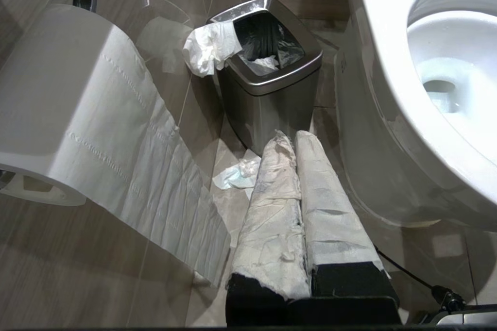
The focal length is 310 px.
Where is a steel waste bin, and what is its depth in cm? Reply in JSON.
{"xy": [268, 78], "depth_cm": 58.2}
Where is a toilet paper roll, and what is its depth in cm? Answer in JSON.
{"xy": [47, 107], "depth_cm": 15.9}
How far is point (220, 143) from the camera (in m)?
0.878
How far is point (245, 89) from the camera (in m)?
0.598
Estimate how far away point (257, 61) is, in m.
0.761
